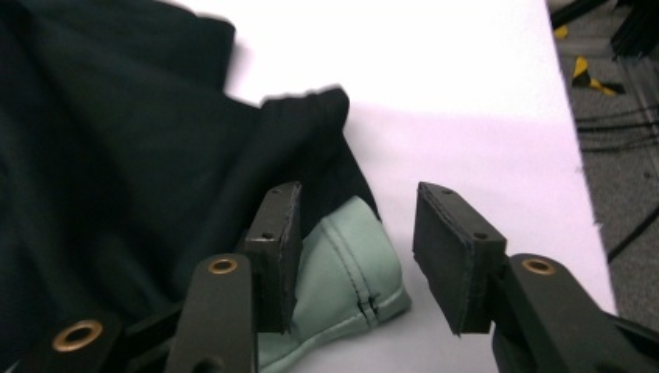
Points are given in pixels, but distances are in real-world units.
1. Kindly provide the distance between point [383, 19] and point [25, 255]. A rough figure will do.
~19 cm
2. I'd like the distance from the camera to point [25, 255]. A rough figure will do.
~10 cm
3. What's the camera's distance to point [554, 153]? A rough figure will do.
~14 cm
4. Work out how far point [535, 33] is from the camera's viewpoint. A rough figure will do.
~18 cm
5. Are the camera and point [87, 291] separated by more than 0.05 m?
yes
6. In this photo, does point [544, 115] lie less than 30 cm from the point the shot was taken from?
yes
